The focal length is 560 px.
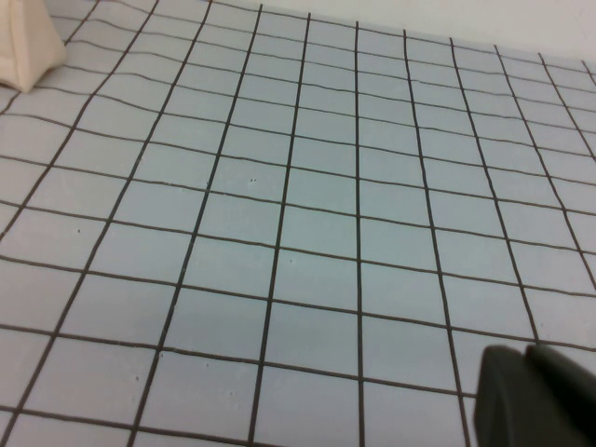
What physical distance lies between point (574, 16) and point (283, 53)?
310 mm

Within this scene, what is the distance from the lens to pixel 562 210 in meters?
0.416

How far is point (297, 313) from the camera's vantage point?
12.04 inches

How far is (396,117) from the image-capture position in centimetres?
47.0

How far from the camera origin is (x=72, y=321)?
27.9 cm

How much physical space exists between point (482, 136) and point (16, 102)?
1.171 feet

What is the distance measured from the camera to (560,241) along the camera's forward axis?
1.277 feet

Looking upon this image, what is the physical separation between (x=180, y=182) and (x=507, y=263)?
0.216m

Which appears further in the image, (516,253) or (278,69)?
(278,69)

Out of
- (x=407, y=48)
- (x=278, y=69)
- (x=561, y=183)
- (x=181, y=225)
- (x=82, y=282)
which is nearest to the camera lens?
(x=82, y=282)

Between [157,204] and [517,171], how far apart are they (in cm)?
27.5

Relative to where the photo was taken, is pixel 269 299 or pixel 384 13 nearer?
pixel 269 299

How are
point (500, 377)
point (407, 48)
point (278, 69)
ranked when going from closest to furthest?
point (500, 377) < point (278, 69) < point (407, 48)

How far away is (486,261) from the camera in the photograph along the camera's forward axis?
14.27 inches

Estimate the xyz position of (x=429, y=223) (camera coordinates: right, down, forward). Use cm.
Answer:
(8.9, -0.8, 37.9)

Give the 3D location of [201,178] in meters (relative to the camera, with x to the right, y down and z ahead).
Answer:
(-0.062, -0.038, 0.372)

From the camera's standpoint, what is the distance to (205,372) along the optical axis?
271 mm

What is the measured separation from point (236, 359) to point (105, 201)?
0.134 metres

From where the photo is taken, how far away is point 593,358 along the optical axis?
320mm

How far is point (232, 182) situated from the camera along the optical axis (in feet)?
1.226

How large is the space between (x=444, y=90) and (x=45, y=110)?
0.335 metres

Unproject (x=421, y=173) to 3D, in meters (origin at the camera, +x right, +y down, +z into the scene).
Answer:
(0.092, -0.046, 0.419)

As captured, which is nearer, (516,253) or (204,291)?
(204,291)
